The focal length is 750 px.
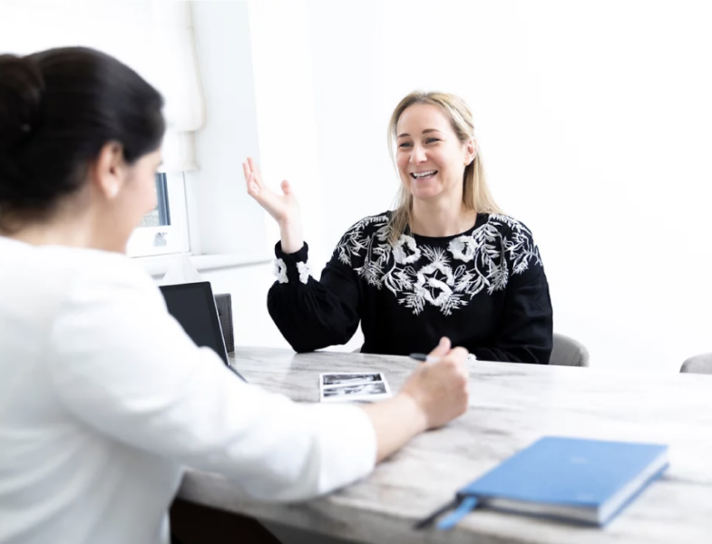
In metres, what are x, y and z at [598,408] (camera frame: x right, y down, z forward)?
(0.42, 0.24, 1.31)

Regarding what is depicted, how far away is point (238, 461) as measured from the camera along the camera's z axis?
0.89m

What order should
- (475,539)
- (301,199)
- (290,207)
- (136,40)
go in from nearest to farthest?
1. (475,539)
2. (290,207)
3. (136,40)
4. (301,199)

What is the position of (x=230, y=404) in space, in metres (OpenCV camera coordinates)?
(-0.15, 0.16, 0.89)

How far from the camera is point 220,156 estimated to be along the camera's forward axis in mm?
3029

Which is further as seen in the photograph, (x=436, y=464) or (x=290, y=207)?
(x=290, y=207)

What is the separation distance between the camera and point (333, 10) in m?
3.30

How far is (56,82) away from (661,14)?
2.47 meters

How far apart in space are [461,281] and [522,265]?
0.18 m

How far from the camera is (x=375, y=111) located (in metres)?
3.38

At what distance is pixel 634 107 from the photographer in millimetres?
2814

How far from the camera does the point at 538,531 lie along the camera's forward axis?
83 cm

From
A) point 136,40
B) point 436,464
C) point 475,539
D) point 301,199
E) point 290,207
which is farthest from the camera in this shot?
point 301,199

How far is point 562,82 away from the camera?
294 cm

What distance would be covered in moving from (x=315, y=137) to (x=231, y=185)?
46 centimetres

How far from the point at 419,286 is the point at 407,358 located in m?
0.35

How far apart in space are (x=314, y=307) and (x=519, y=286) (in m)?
0.57

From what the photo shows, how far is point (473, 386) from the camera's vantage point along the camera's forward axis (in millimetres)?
1498

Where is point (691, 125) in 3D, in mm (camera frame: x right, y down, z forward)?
(1226, -535, 2734)

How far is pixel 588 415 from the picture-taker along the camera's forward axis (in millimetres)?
1264

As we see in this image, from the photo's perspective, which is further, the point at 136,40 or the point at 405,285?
the point at 136,40

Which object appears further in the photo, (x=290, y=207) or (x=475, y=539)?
(x=290, y=207)

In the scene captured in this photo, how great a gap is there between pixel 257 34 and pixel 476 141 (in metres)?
1.09
